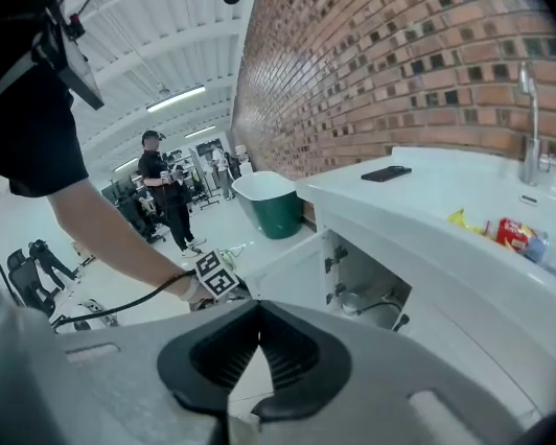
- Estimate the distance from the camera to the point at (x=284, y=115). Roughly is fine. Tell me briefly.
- Estimated at 1.4 m.
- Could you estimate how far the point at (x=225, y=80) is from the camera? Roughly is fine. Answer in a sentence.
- It's 2.8 m away.
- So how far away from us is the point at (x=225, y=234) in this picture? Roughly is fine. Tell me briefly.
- 2.3 m from the camera.
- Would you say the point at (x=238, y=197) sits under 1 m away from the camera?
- No
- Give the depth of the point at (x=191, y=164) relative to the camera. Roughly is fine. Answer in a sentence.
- I'd estimate 4.6 m.
